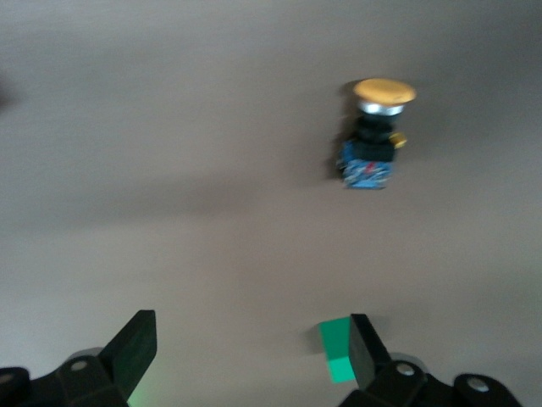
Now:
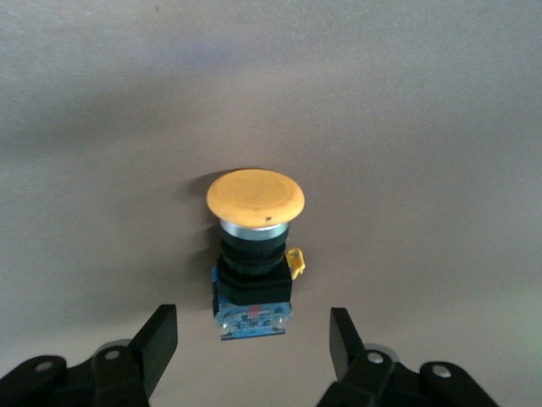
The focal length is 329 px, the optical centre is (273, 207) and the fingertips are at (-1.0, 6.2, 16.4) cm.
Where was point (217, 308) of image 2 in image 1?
[346, 165]
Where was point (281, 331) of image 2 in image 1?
[382, 186]
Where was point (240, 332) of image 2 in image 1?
[358, 183]
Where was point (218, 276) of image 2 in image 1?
[351, 143]
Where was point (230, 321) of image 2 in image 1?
[354, 174]
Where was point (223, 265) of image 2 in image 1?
[357, 136]
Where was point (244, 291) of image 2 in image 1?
[368, 150]
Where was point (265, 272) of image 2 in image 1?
[383, 140]
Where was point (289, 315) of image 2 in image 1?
[389, 173]
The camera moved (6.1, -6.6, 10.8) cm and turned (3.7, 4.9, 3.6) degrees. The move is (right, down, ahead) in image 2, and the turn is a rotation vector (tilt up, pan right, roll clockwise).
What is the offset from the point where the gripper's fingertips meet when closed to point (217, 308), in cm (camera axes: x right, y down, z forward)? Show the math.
In image 1: (346, 165)
Lens distortion: small
With the camera's turn undone = (346, 165) rotated by (-3.7, -4.9, -3.6) degrees = (315, 183)
Shift in y = 183 − 308 = -125 px
Pixels from centre = 183 − 207 = -24 px
Depth = (focal length × move down − pixels from centre × move ahead) / shift = (329 × (-6.6) − (-24) × 10.8) / (-125) = (-2171.4 − (-259.2)) / (-125) = -1912.2 / (-125) = 15.3 cm
Right of the camera = (x − centre x) × depth / focal length = (217 − 273) × 15.3 / 329 = -2.6 cm
Down from the camera = (y − centre y) × depth / focal length = (308 − 207) × 15.3 / 329 = 4.7 cm
From the fingertips = (right, down, depth) − fingertips = (-2.6, 4.7, 15.3) − (-1.0, 6.2, 16.4) = (-1.6, -1.5, -1.1) cm
Between the fingers? maybe
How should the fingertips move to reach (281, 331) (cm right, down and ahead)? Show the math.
In image 1: (382, 186)
Lens distortion: small
With the camera's turn undone = (382, 186) rotated by (-3.7, -4.9, -3.6) degrees = (351, 202)
Shift in y = 202 − 331 = -129 px
Pixels from centre = 202 − 207 = -5 px
Depth = (focal length × move down − pixels from centre × move ahead) / shift = (329 × (-6.6) − (-5) × 10.8) / (-129) = (-2171.4 − (-54)) / (-129) = -2117.4 / (-129) = 16.4 cm
Right of the camera = (x − centre x) × depth / focal length = (281 − 273) × 16.4 / 329 = 0.4 cm
Down from the camera = (y − centre y) × depth / focal length = (331 − 207) × 16.4 / 329 = 6.2 cm
From the fingertips = (right, down, depth) − fingertips = (0.4, 6.2, 16.4) − (-1.0, 6.2, 16.4) = (1.4, 0.0, 0.0) cm
Between the fingers? yes
